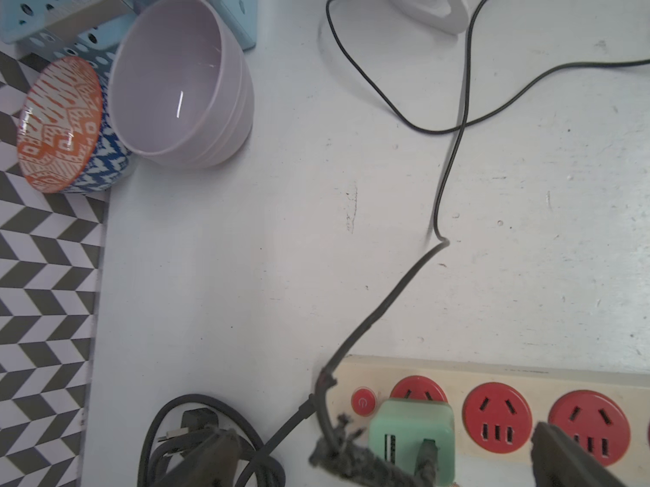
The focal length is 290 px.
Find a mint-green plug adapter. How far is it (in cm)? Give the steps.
Pixel: (408, 429)
Edge pixels: (368, 437), (454, 445)
Apparent span = √((454 − 368)² + (445 − 437)²) = 86 px
Actual span ≈ 4.0 cm
Distance = focal length × actual span / apparent span = 290 × 4.0 / 86 = 13.5 cm
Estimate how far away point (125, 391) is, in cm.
30.8
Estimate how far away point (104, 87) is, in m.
0.276
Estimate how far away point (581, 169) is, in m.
0.184
